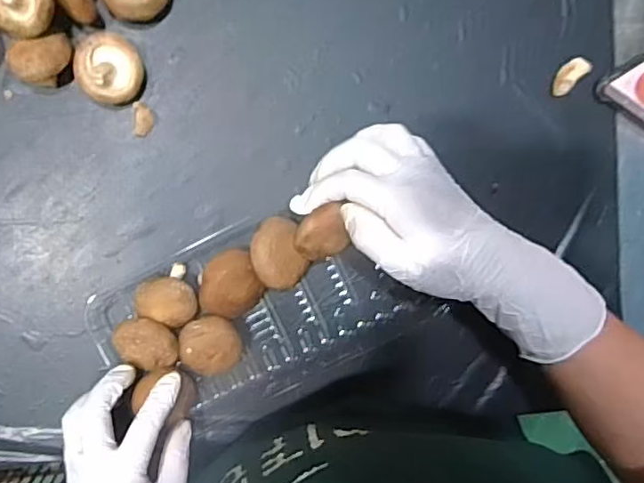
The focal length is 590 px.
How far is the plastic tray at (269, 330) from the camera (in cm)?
41.1
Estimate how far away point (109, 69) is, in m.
0.376
